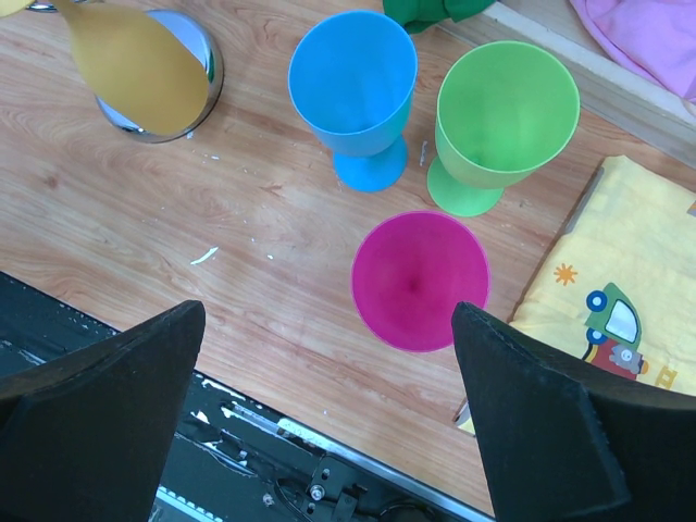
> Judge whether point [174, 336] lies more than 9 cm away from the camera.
Yep.
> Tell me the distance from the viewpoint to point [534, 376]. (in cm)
Roughly 8.9 cm.
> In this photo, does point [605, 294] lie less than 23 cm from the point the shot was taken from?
Nope.
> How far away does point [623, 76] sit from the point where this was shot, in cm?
Point [623, 76] sits about 35.5 cm away.
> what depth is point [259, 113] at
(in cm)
Its depth is about 45.3 cm.
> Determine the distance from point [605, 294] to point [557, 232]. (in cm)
~7.0 cm
